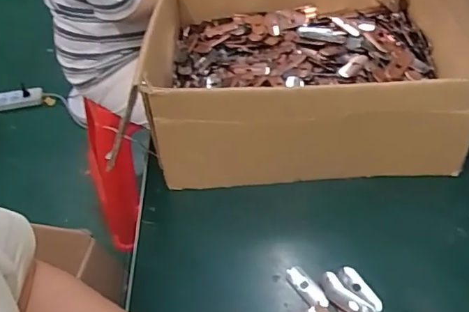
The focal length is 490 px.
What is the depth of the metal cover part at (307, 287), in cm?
47.1
